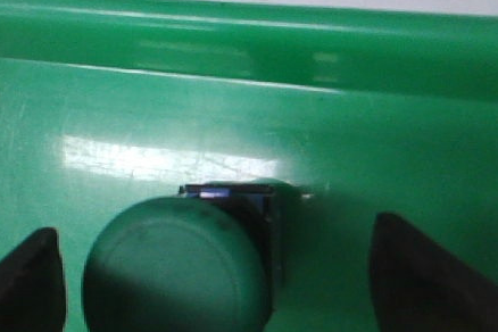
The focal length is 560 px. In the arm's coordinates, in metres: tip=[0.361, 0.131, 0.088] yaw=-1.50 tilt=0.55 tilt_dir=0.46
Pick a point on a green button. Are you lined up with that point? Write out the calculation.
Green button: at (176, 293)
Going straight down, the gripper lands at: (224, 264)
Offset right in the image ≈ -0.007 m
Offset up in the image ≈ -0.004 m
Image right, in the arm's axes = (cos(yaw), sin(yaw)) = (cos(-1.50), sin(-1.50)) = (0.071, -0.997)
Image up, in the arm's axes = (-sin(yaw), cos(yaw)) = (0.997, 0.071)
Move = offset right × image right + offset up × image up = -0.007 × (0.071, -0.997) + (-0.004) × (0.997, 0.071) = (-0.004, 0.007) m
New position = tip + move = (0.361, 0.131) + (-0.004, 0.007) = (0.357, 0.138) m
Distance to move = √((-0.004)² + 0.007²) = 0.008 m
Lined up (within 0.02 m)? 0.008 < 0.02, so yes
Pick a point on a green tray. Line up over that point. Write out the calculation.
Green tray: at (75, 106)
Going straight down, the gripper lands at: (224, 264)
Offset right in the image ≈ -0.070 m
Offset up in the image ≈ 0.047 m
Image right, in the arm's axes = (cos(yaw), sin(yaw)) = (cos(-1.50), sin(-1.50)) = (0.071, -0.997)
Image up, in the arm's axes = (-sin(yaw), cos(yaw)) = (0.997, 0.071)
Move = offset right × image right + offset up × image up = -0.070 × (0.071, -0.997) + 0.047 × (0.997, 0.071) = (0.042, 0.073) m
New position = tip + move = (0.361, 0.131) + (0.042, 0.073) = (0.403, 0.204) m
Distance to move = √(0.042² + 0.073²) = 0.084 m
Lined up to begin with (within 0.02 m)? 0.084 ≥ 0.02, so no
